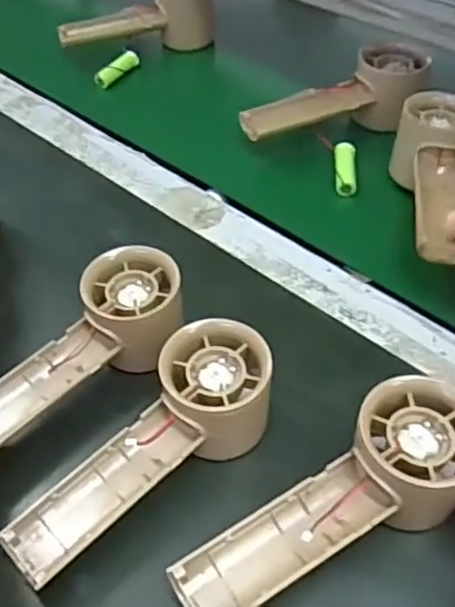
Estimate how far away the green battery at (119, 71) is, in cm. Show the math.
Edges: (96, 84), (137, 54)
Physical size ≈ 4.9 cm
Apparent size = √((137 - 96)² + (84 - 54)²) = 51 px
Focal length ≈ 630 px
Distance from the camera = focal length · physical size / apparent size = 630 · 4.9 / 51 = 60.5 cm
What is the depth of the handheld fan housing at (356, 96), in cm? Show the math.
Edges: (240, 125), (430, 58)
Physical size ≈ 16.7 cm
Apparent size = √((430 - 240)² + (125 - 58)²) = 201 px
Distance from the camera = focal length · physical size / apparent size = 630 · 16.7 / 201 = 52.3 cm
